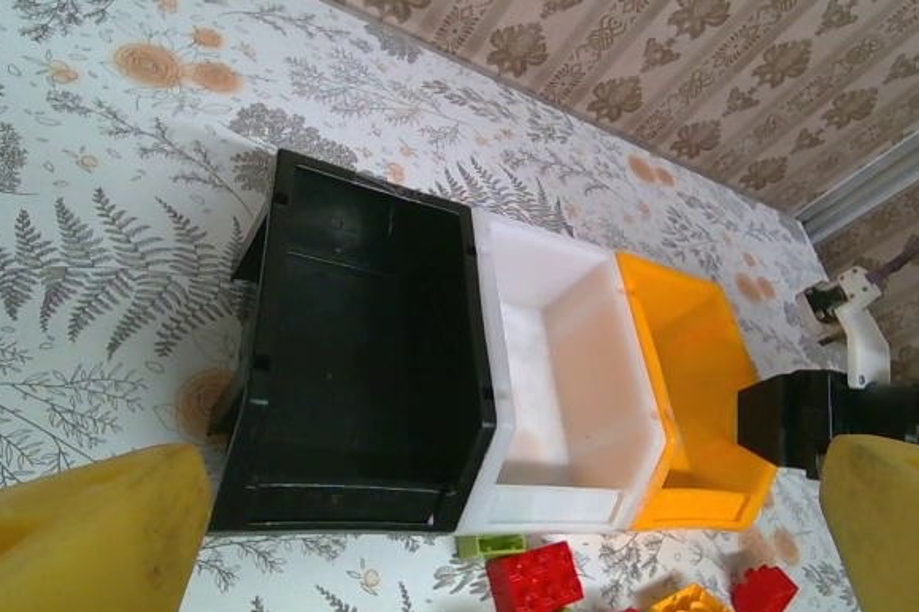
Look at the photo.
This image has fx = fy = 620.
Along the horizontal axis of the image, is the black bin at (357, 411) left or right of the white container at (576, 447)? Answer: left
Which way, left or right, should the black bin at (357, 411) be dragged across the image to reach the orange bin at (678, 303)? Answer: right
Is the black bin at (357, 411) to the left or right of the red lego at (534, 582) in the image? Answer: left
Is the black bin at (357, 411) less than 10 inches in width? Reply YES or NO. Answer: YES.
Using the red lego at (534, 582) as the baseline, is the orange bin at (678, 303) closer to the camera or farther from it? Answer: farther
